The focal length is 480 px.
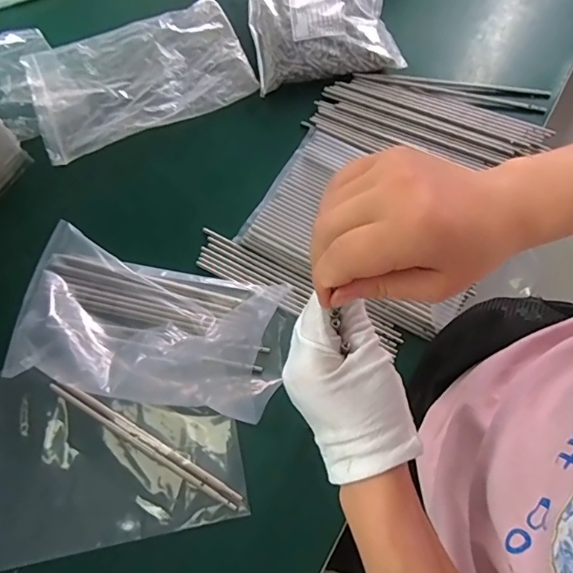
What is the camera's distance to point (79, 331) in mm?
512

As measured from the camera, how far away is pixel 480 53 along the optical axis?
0.647 meters

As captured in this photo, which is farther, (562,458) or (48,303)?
(48,303)

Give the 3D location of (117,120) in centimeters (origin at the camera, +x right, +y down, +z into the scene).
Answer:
(-22.2, -21.7, 61.8)

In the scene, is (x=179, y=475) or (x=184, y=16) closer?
(x=179, y=475)

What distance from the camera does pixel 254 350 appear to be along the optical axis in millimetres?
525

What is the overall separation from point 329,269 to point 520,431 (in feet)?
0.606

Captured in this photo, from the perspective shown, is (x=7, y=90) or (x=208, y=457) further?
(x=7, y=90)

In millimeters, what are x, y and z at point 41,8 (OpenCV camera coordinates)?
(-367, -416, 701)

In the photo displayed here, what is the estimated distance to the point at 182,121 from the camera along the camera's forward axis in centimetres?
62.6

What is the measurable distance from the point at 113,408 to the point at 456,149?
19.68 inches

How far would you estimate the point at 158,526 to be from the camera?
0.470 metres

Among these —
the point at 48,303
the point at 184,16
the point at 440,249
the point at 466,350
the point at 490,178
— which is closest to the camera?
the point at 440,249

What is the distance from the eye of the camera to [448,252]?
0.219 metres

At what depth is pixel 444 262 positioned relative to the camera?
22.2 centimetres

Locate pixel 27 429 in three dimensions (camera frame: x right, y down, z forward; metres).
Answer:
(-0.278, 0.153, 0.514)

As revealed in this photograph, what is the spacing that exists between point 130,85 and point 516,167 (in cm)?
55.5

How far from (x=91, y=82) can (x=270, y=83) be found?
24.7cm

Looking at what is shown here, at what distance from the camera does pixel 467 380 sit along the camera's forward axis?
1.352 ft

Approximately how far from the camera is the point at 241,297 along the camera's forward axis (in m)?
0.539

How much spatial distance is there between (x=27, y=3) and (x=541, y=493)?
0.858 metres

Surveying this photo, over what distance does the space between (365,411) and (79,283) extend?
40.8cm

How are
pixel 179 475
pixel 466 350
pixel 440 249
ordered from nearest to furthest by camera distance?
pixel 440 249
pixel 466 350
pixel 179 475
